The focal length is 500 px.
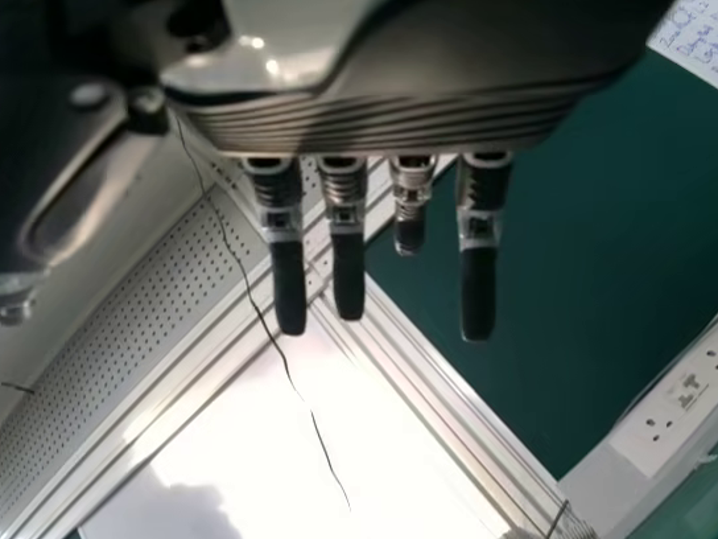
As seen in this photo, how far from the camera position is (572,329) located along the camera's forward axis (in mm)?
651

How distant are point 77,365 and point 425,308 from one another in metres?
0.70

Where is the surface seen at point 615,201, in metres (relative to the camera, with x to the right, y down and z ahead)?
(0.385, -0.105, 0.689)

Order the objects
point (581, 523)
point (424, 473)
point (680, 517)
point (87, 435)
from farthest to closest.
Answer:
point (87, 435) → point (424, 473) → point (581, 523) → point (680, 517)

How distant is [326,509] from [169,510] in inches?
11.34

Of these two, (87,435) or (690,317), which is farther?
(87,435)

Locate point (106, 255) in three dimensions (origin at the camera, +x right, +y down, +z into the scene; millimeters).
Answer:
(-498, -30, 912)

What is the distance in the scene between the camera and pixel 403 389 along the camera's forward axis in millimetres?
711

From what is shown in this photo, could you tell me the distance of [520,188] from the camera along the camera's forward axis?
75.4cm

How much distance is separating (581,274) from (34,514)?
1.10 meters

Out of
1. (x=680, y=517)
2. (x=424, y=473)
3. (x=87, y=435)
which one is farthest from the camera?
(x=87, y=435)

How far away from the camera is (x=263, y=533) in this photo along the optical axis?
69.2 centimetres

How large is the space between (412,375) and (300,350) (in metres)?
0.19

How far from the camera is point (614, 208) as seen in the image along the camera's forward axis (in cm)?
68.6

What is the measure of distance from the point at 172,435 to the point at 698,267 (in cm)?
87.2

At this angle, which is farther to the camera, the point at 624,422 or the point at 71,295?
the point at 71,295

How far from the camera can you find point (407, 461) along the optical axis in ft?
2.19

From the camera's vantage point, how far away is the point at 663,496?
44.4cm

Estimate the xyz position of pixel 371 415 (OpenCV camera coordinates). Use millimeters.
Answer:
(18, 215, 712)

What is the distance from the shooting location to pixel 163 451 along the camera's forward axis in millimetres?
795

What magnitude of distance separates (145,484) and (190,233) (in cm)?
47.6

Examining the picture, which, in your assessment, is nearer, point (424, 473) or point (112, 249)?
point (424, 473)

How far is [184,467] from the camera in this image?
0.77 m
